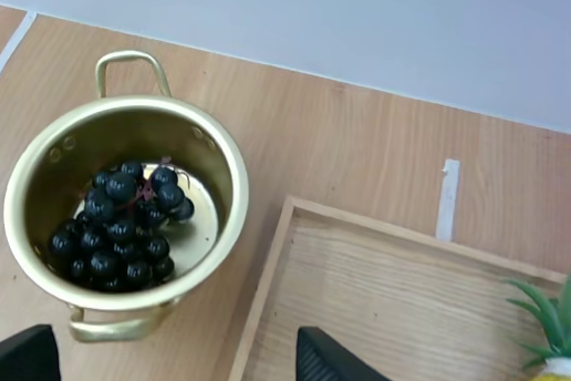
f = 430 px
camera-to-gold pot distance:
33.6 cm
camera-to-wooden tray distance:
31.6 cm
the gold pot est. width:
16.3 cm
